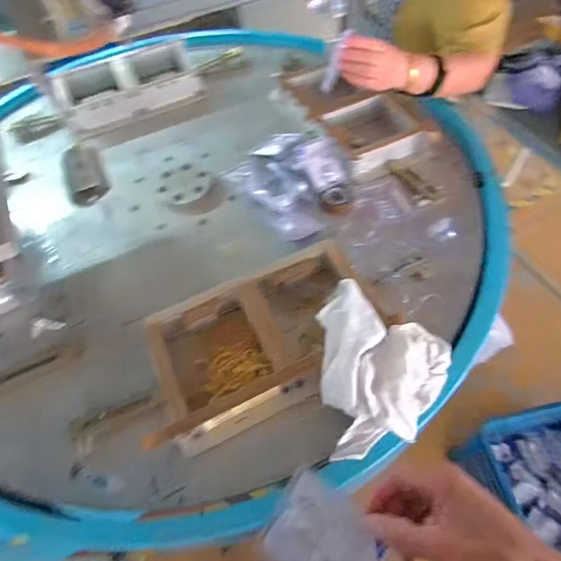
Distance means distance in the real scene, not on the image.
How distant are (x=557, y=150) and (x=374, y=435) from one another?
0.98 metres

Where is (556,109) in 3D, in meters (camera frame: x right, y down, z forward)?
(0.743, -0.460, 1.100)

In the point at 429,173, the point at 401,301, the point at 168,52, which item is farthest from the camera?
the point at 168,52

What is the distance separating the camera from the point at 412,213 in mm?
765

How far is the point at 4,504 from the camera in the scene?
568mm

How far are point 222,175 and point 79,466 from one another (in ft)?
1.89

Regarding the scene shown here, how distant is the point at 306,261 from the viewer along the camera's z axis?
0.65 m

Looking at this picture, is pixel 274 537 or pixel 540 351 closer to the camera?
pixel 274 537

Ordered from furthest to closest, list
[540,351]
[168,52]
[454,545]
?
[540,351] > [168,52] > [454,545]

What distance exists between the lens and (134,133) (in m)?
0.99

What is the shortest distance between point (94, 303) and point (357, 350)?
1.505ft

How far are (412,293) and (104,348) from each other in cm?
51.3

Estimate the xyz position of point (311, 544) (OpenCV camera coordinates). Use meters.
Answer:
(0.027, 0.229, 0.355)

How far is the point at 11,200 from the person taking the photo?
854 mm

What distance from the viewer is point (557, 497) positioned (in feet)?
4.01

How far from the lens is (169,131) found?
0.94 metres

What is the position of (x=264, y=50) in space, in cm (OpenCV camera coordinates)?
(-4.5, -63.4, 112.7)

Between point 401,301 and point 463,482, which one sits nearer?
point 463,482

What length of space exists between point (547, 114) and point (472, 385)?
4.350ft

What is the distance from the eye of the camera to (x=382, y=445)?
0.54 metres

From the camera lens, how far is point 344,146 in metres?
0.85

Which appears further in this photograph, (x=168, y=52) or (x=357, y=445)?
(x=168, y=52)

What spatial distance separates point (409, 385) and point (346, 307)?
12.8 cm
